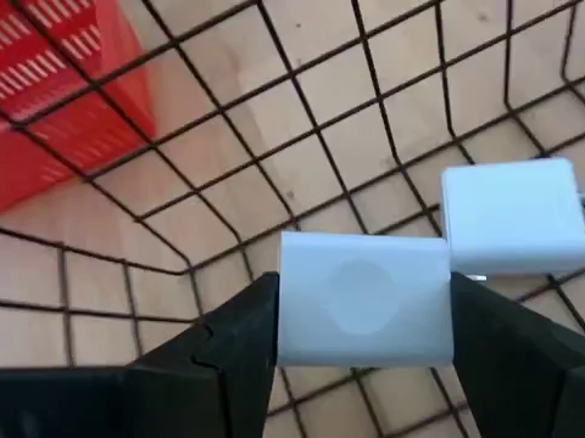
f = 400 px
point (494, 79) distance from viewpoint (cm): 18.1
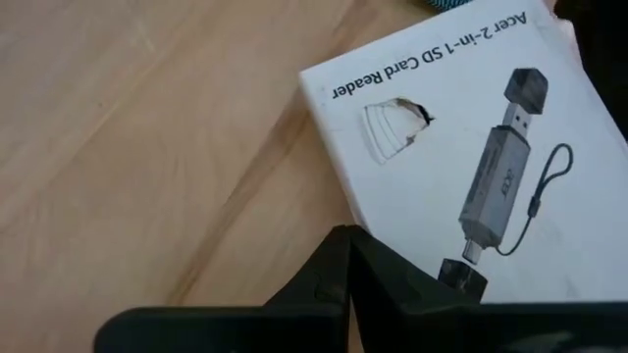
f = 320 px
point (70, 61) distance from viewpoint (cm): 10.8
